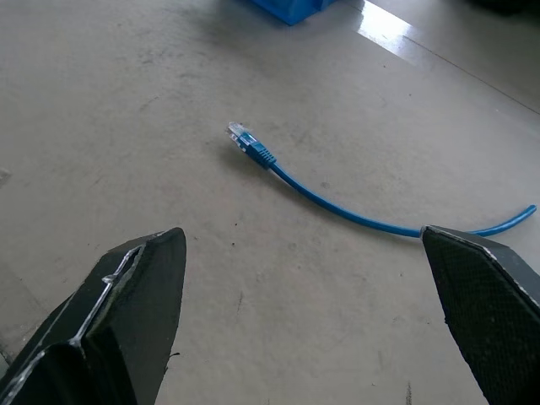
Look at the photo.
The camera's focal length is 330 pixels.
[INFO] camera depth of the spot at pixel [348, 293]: 0.18 metres
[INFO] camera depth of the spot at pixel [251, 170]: 0.22 metres
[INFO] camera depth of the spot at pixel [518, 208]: 0.23 metres
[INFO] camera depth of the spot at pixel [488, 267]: 0.07 metres
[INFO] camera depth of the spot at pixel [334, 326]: 0.17 metres
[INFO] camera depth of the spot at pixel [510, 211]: 0.23 metres
